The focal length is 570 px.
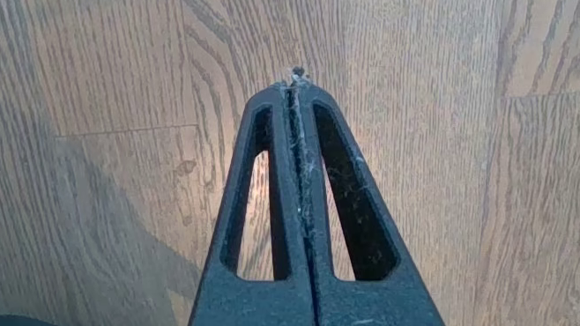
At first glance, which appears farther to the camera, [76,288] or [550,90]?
[76,288]

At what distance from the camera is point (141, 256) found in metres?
0.523

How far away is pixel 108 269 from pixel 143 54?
213mm

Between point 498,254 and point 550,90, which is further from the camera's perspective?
point 498,254

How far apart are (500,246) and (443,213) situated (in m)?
0.065

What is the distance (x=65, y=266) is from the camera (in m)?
0.523

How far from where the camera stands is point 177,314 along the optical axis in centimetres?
55.5

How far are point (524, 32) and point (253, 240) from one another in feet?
0.938

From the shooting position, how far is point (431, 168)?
1.628 feet

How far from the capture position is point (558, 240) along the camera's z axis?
0.538 metres

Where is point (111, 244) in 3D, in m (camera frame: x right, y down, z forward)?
(-0.165, 0.075, 0.515)

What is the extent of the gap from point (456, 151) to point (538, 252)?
5.35 inches

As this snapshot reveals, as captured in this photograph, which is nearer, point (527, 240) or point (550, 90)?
point (550, 90)

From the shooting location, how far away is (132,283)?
0.536 m

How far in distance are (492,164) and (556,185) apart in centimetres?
6.3

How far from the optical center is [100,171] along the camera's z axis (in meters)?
0.481

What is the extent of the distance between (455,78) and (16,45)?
0.350 meters

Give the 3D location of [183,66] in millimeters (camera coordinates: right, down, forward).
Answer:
(-86, -76, 444)

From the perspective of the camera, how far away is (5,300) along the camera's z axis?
53.6cm

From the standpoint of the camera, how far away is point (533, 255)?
544mm

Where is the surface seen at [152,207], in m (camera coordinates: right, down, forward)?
(-0.124, 0.040, 0.500)
